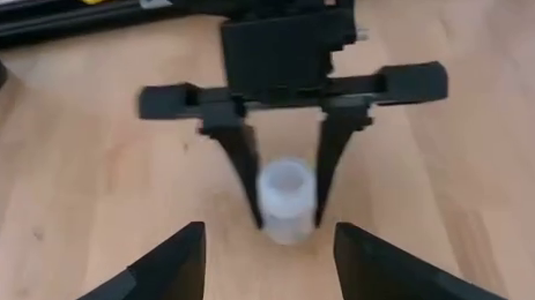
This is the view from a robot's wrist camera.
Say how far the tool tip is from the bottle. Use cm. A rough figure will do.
I estimate 10 centimetres.

